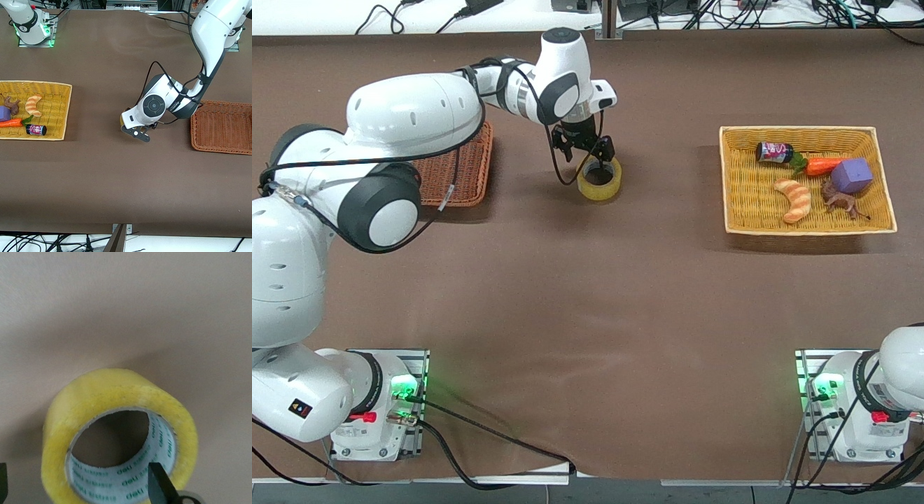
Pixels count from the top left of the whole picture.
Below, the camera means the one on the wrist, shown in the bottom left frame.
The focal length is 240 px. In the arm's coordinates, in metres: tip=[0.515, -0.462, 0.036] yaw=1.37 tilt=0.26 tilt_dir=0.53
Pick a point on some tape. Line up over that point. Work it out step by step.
Tape: pixel (119, 439)
Going straight down, the gripper lands at: (78, 467)
Offset right in the image ≈ 0.041 m
Offset up in the image ≈ -0.008 m (measured parallel to the ground, though from here the point appears above the landing spot)
Image right, in the arm's axes = (cos(yaw), sin(yaw)) = (cos(1.37), sin(1.37)) = (0.199, 0.980)
Image up, in the arm's axes = (-sin(yaw), cos(yaw)) = (-0.980, 0.199)
Move = offset right * image right + offset up * image up = 0.041 * (0.199, 0.980) + (-0.008) * (-0.980, 0.199) = (0.016, 0.039) m
New position = tip + move = (0.515, -0.462) + (0.016, 0.039) = (0.531, -0.423) m
Distance to move = sqrt(0.016^2 + 0.039^2) = 0.042 m
Lined up to begin with (within 0.02 m)? 0.042 >= 0.02, so no
